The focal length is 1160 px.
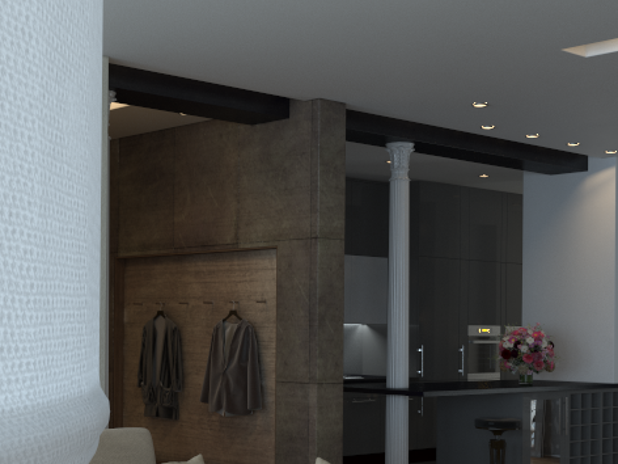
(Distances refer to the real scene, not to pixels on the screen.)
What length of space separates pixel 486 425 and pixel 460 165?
3098 mm

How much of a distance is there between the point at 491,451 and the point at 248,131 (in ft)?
10.6

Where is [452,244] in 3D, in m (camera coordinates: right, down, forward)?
(1.55, 0.14, 12.83)

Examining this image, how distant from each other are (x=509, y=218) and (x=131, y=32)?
8.01 meters

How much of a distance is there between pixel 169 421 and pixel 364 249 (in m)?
3.85

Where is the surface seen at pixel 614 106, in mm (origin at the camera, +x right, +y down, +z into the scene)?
(2154, -874, 8533)

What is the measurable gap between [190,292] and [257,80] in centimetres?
223

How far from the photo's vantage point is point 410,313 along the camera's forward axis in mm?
12446

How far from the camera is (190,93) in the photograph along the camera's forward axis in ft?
25.3

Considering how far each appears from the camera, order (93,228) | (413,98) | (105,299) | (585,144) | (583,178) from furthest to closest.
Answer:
1. (583,178)
2. (585,144)
3. (413,98)
4. (105,299)
5. (93,228)

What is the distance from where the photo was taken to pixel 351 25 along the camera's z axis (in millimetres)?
6259

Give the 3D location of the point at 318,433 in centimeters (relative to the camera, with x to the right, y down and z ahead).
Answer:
(7, 139, 798)

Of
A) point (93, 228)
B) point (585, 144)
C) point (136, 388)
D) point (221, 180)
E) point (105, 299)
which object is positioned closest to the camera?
point (93, 228)

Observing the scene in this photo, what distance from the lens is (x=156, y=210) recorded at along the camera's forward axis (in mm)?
9378

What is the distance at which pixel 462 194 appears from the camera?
1300 centimetres

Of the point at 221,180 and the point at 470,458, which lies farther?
the point at 470,458

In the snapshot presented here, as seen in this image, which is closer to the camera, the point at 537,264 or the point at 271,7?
the point at 271,7

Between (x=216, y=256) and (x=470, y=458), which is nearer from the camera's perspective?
(x=216, y=256)

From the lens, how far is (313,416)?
26.2 feet

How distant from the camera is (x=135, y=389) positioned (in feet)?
31.5

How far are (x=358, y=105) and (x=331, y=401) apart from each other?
2116 mm

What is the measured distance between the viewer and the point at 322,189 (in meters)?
8.14

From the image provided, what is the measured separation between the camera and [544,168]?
10919mm
